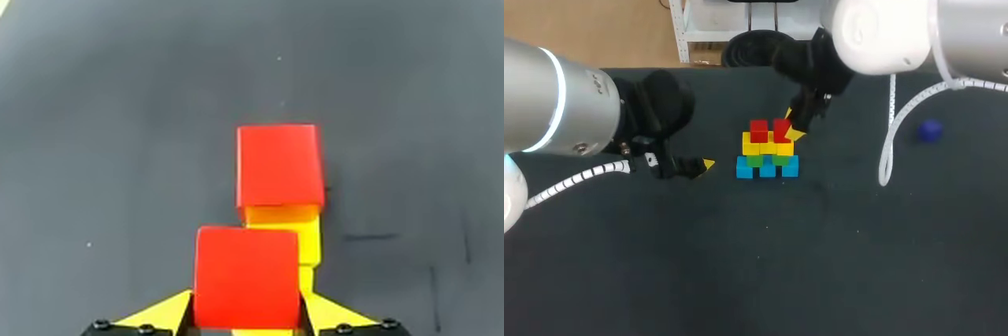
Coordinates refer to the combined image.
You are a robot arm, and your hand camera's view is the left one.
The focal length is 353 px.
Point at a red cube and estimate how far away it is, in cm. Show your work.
Location: (247, 276)
Edges: (195, 280), (298, 285)
Size in the image = √((298 − 195)² + (285 − 280)²) = 103 px
True size ≈ 2.9 cm
Distance = focal length × true size / size in the image = 353 × 2.9 / 103 = 9.9 cm
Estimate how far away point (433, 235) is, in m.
0.22
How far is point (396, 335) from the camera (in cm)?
7.2
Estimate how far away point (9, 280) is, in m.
0.22
